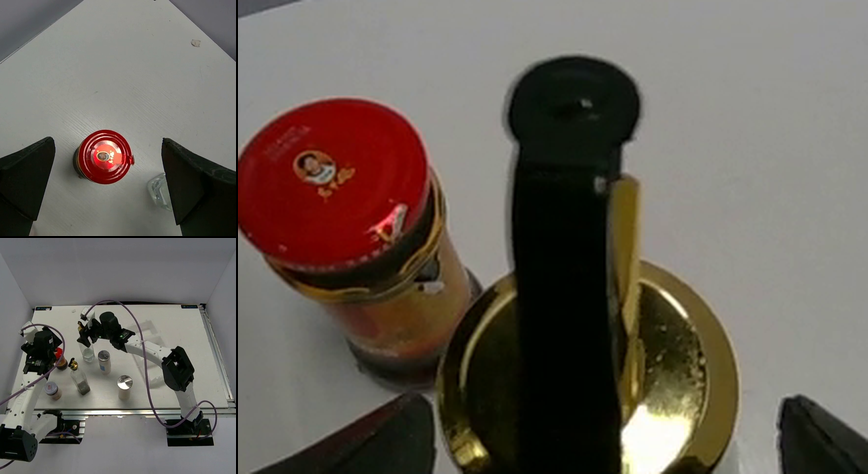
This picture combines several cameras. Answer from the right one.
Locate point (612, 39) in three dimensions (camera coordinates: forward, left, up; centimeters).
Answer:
(46.7, -3.7, 11.5)

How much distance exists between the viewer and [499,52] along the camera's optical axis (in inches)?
18.52

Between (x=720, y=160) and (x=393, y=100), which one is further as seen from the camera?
(x=393, y=100)

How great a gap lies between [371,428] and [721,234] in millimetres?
298

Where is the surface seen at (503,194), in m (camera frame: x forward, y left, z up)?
(0.419, 0.025, 0.022)

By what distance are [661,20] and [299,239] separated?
0.292 meters

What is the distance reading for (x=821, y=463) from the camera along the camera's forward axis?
111 mm

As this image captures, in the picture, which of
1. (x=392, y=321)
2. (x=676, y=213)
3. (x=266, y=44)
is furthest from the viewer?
(x=266, y=44)

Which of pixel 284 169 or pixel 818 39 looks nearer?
pixel 284 169

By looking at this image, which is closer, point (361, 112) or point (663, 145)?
point (361, 112)

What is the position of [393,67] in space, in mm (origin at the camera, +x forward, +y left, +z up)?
(472, 91, 97)

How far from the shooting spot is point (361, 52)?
18.91 inches

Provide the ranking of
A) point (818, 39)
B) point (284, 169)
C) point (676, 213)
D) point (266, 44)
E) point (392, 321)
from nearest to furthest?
point (284, 169), point (392, 321), point (676, 213), point (818, 39), point (266, 44)

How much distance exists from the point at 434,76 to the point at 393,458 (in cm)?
36.5

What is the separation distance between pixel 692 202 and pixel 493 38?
0.534ft

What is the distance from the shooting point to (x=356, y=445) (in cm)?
11.2

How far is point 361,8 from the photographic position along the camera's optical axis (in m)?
0.498

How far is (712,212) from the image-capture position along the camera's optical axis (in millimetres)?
401

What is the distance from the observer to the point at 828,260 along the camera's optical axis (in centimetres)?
38.0

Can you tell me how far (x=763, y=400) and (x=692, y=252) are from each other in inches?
3.38

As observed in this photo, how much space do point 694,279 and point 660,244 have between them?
27 millimetres

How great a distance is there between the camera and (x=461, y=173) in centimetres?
42.9

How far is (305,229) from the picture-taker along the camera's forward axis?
256mm
